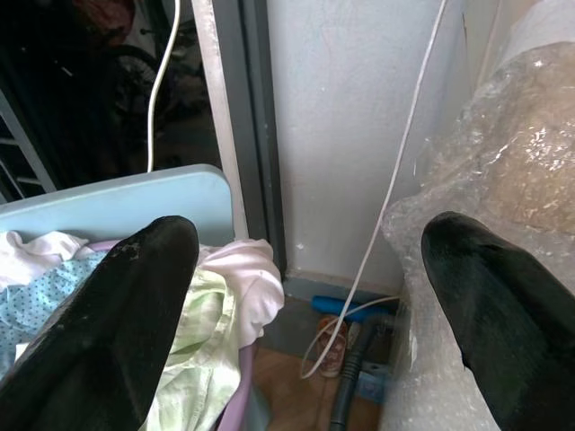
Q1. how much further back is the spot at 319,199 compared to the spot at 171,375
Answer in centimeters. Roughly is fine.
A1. 61cm

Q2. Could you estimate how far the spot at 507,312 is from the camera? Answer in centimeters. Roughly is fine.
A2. 7cm

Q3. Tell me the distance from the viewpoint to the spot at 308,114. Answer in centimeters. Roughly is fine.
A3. 76cm

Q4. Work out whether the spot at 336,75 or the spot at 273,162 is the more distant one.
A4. The spot at 273,162

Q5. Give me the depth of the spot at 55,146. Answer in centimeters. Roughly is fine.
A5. 108cm

